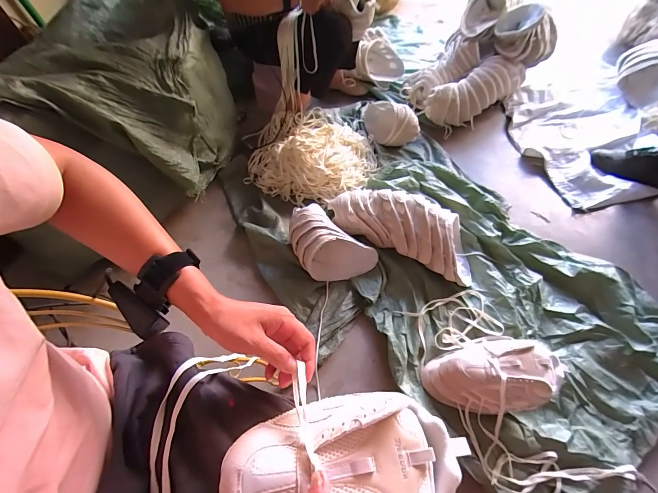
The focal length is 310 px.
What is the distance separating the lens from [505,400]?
0.693 meters

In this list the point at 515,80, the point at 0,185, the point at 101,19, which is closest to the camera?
the point at 0,185

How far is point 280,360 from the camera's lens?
0.341m

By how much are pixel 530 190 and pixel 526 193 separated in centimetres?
2.5

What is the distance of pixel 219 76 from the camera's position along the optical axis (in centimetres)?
95.1

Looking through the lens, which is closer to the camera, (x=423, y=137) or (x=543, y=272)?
(x=543, y=272)

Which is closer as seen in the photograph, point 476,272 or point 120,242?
point 120,242

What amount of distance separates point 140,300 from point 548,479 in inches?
34.99

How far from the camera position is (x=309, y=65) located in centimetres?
107.1

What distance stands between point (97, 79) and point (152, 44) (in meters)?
0.167

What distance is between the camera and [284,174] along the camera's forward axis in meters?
1.080

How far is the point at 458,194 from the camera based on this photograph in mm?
1037

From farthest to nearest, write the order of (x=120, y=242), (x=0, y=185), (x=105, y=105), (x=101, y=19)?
(x=101, y=19) > (x=105, y=105) > (x=120, y=242) > (x=0, y=185)

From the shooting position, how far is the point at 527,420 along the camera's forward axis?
2.459 ft

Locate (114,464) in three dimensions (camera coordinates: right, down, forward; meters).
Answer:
(-0.224, 0.227, 0.326)

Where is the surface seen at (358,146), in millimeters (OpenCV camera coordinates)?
(112, -384, 1196)

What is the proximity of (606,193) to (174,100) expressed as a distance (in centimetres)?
138.4

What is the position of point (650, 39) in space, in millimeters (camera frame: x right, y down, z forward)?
(1426, -920, 1386)

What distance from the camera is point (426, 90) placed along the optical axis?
1.276 meters

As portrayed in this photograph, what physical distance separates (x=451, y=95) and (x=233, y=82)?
907 mm

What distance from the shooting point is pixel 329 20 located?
1.012 m

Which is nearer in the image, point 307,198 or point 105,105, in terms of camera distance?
point 105,105

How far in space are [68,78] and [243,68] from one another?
2.347ft
